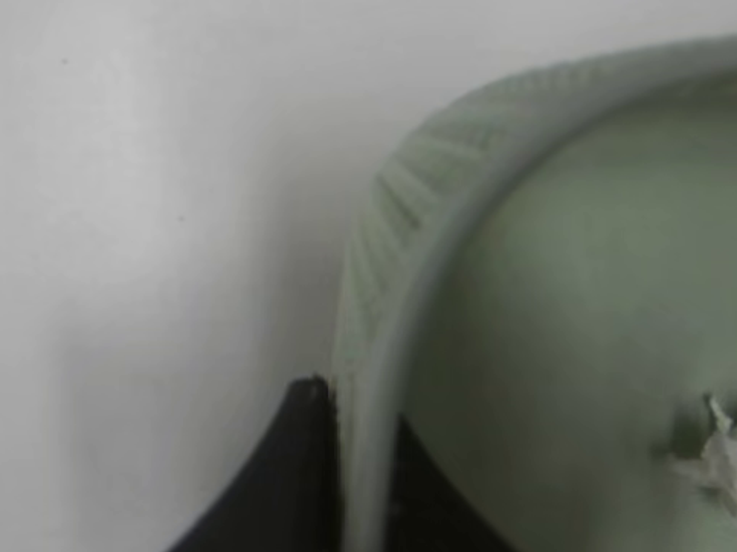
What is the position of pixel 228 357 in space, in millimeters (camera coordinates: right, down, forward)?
(-37, 21, 195)

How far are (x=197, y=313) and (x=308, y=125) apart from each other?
0.056 metres

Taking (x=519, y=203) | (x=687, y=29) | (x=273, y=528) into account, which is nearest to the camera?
(x=273, y=528)

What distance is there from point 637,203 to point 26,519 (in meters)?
0.167

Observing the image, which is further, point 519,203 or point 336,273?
point 336,273

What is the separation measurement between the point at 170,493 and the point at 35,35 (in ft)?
0.395

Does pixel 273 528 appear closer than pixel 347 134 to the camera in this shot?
Yes

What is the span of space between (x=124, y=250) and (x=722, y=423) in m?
0.146

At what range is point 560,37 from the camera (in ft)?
0.619

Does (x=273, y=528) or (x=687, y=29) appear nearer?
(x=273, y=528)

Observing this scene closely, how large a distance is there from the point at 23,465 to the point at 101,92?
0.097m

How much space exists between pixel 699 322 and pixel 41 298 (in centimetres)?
15.4

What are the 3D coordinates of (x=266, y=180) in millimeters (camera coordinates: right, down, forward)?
(-26, -24, 188)

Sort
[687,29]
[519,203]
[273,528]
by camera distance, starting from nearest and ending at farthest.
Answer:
1. [273,528]
2. [519,203]
3. [687,29]

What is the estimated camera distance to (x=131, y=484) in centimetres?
19.7

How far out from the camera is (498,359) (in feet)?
0.535

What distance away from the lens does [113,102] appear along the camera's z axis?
0.178m

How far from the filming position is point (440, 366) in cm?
15.9

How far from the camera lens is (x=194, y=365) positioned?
0.637 ft

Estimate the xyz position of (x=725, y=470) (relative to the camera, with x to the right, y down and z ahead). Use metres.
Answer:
(0.080, 0.044, 0.178)

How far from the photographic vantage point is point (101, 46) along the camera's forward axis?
0.174 metres

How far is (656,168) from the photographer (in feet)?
0.524

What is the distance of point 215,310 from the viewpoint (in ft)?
0.631
